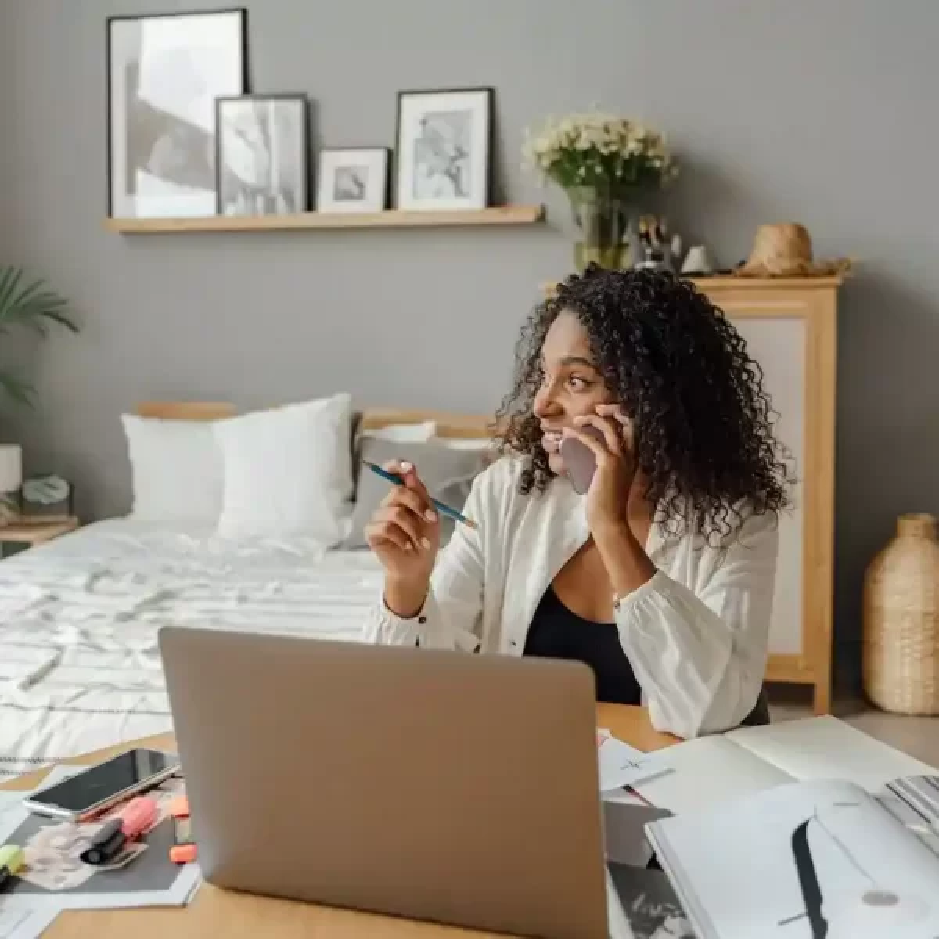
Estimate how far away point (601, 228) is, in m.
3.37
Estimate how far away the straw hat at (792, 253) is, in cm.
314.5
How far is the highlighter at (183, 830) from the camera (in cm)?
105.6
